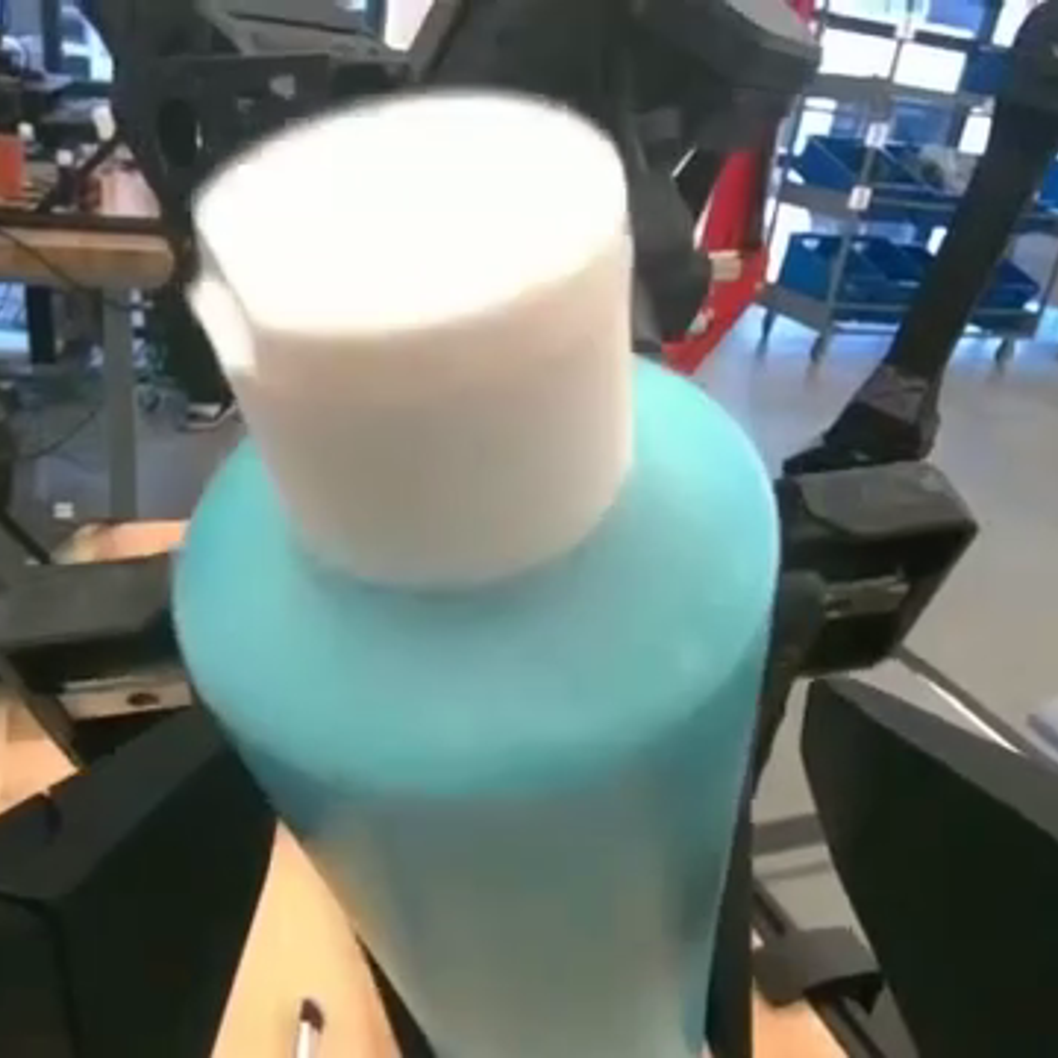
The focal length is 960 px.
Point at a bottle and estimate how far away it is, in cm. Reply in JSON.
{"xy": [477, 583], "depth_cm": 6.6}
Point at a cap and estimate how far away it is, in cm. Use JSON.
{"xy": [409, 289], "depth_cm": 5.5}
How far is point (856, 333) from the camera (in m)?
5.13
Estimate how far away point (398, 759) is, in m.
0.07
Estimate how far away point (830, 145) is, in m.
4.79
